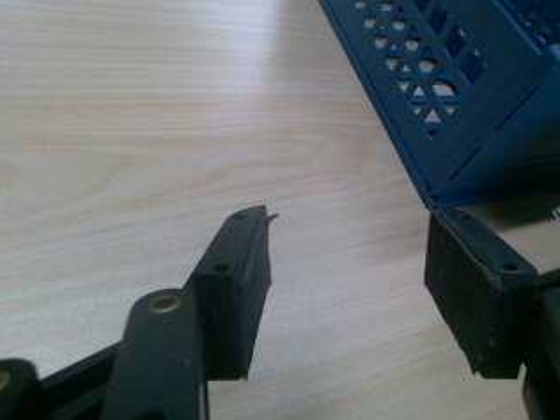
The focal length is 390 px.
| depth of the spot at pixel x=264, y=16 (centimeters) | 26.2 |
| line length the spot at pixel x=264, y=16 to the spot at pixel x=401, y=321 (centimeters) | 21.4 |
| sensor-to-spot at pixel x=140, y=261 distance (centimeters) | 15.8 |
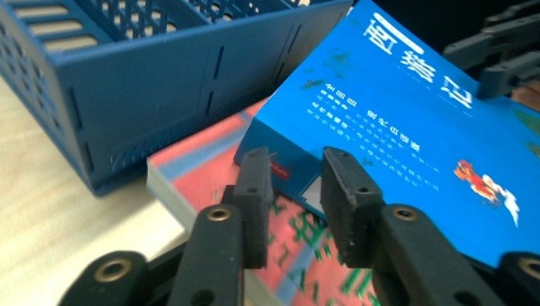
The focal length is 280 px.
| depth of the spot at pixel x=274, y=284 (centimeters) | 10.4 |
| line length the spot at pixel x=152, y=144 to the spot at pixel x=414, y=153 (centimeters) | 15.8 |
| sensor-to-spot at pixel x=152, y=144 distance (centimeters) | 18.3 |
